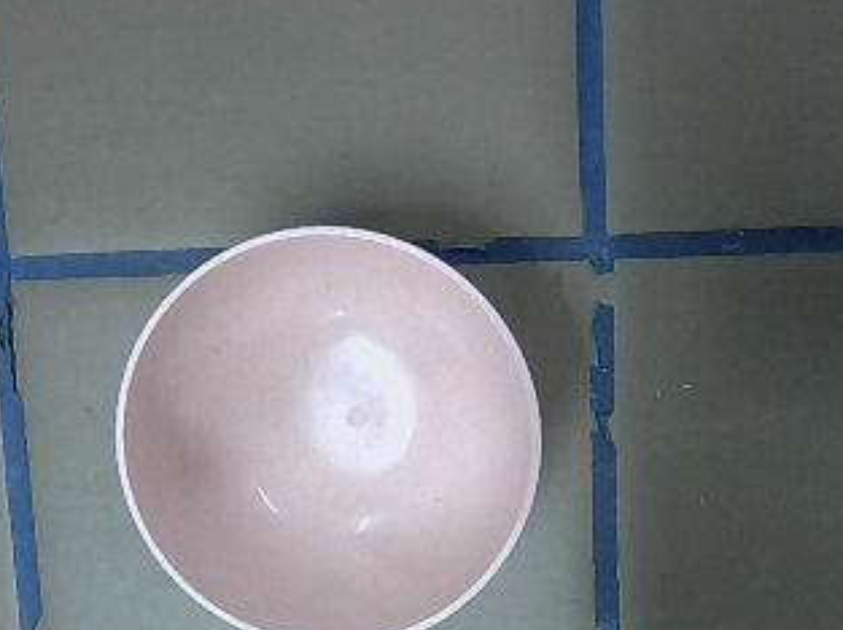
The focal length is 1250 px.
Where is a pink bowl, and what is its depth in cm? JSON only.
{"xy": [327, 424], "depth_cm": 49.4}
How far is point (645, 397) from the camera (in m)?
0.496
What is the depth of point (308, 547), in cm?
49.2
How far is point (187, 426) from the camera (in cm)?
46.9
